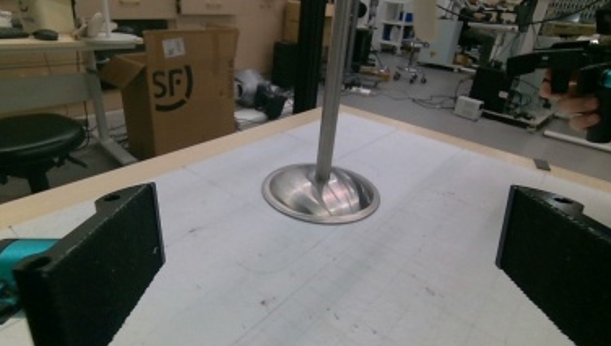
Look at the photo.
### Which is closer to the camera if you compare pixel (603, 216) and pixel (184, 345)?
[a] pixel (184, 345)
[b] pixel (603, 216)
[a]

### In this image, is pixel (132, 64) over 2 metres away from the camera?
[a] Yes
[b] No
[b]

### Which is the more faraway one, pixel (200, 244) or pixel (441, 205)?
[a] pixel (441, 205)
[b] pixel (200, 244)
[a]

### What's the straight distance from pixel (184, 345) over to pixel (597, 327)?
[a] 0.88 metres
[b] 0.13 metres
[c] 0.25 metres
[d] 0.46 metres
[c]

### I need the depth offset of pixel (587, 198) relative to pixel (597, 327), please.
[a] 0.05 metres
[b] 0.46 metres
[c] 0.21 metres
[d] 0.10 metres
[b]

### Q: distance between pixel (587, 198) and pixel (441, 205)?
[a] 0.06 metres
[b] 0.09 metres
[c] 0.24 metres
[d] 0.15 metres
[c]

